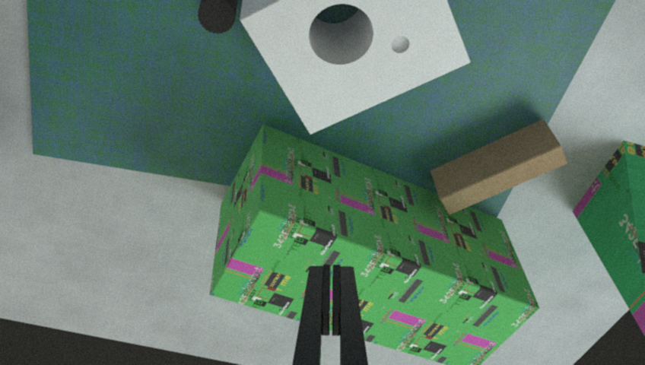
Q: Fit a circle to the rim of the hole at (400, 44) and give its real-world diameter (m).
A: 0.01 meters
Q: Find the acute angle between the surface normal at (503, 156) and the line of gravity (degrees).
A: 90°
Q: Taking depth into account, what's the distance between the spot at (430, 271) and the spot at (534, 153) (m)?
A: 0.11 meters
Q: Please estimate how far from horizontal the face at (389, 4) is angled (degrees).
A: 0°
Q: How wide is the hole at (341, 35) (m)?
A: 0.03 meters
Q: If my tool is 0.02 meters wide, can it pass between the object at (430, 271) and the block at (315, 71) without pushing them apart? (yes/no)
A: yes
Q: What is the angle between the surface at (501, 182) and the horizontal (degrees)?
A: 0°
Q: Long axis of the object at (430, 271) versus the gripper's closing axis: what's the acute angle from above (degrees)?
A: 27°
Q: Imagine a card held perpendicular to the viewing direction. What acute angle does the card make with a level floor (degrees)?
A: 38°
